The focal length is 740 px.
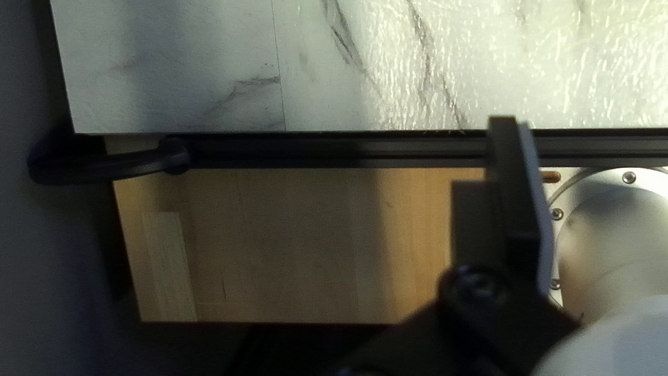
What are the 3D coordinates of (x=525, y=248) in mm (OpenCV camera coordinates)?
(28, 9, 105)

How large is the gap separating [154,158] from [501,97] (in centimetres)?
24.1

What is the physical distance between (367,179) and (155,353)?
1.002 ft

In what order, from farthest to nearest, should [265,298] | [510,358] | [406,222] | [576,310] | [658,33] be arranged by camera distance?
[265,298]
[406,222]
[658,33]
[576,310]
[510,358]

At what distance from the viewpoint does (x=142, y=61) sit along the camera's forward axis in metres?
0.53

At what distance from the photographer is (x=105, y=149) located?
57.1 cm

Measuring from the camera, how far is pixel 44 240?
22.45 inches

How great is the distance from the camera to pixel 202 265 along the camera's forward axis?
600 millimetres

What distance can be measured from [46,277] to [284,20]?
26.1cm

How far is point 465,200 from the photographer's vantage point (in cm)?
12.7

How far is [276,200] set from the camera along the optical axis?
1.851 ft

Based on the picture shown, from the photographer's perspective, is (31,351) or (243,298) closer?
(31,351)

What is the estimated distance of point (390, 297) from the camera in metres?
0.57

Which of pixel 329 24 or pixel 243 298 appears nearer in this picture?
pixel 329 24

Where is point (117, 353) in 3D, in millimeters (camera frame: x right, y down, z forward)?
(-182, 140, 667)

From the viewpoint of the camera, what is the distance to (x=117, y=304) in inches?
25.98

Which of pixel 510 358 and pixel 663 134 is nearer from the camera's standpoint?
pixel 510 358

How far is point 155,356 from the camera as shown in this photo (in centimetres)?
72.6

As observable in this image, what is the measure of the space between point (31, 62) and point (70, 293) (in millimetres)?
180

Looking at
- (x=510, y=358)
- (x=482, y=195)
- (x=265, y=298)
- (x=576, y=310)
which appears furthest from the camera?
(x=265, y=298)

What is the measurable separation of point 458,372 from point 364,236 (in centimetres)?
46.3

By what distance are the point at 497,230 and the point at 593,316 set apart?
287 mm

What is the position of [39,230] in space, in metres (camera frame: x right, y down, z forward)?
(-0.209, 0.029, 0.562)
